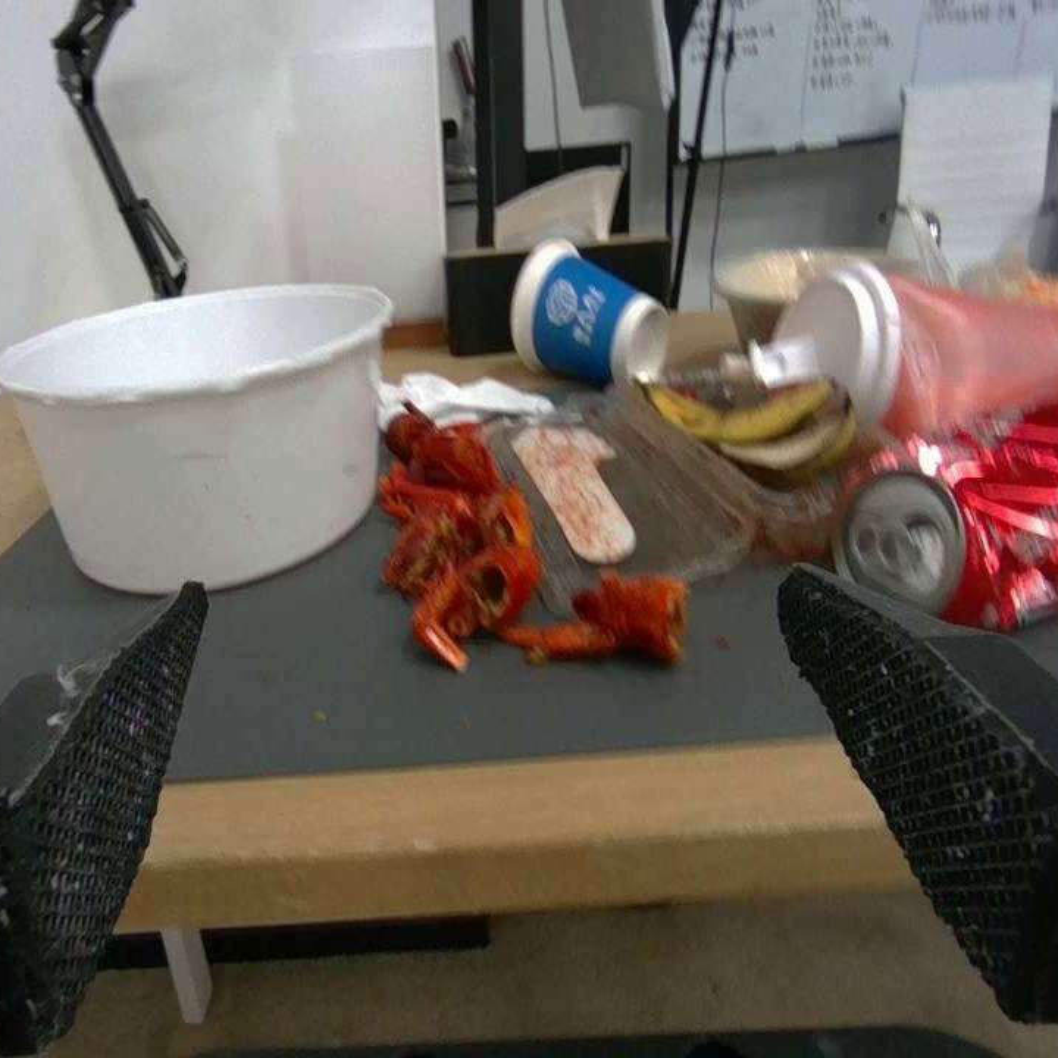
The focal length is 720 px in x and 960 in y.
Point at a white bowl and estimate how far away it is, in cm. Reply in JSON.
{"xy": [203, 435], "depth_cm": 32.9}
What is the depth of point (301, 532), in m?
0.382
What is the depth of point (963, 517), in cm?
25.6
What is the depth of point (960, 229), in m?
2.320
